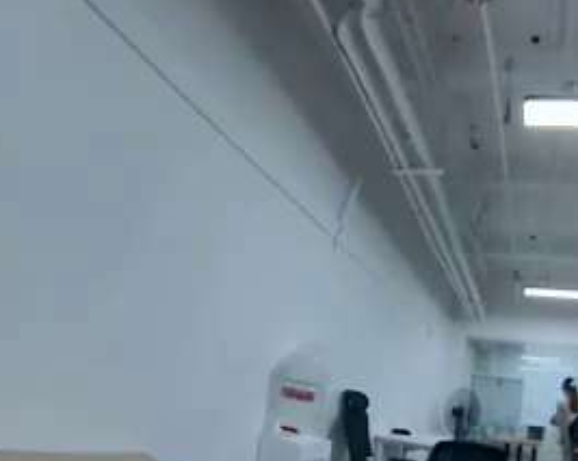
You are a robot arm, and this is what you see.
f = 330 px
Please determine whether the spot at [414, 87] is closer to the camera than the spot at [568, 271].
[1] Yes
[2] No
1
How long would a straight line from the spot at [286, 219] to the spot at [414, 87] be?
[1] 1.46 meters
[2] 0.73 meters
1
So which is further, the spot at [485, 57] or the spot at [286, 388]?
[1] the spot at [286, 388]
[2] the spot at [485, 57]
2
